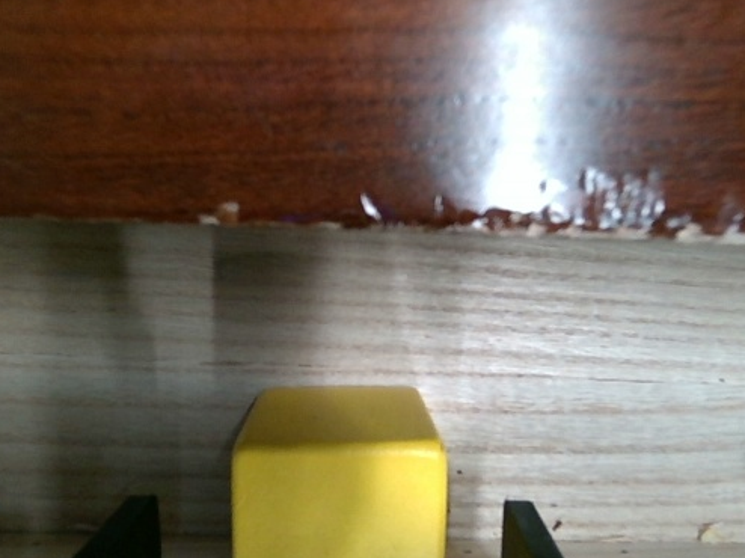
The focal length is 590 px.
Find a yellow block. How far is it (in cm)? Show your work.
Location: (338, 466)
Opposite edges: (232, 515), (445, 512)
Apparent size = √((445 − 232)² + (515 − 512)²) = 213 px
Physical size ≈ 4.9 cm
Depth = focal length × physical size / apparent size = 590 × 4.9 / 213 = 13.6 cm
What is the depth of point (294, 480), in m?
0.131
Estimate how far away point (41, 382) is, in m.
0.175
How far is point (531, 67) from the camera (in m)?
0.087
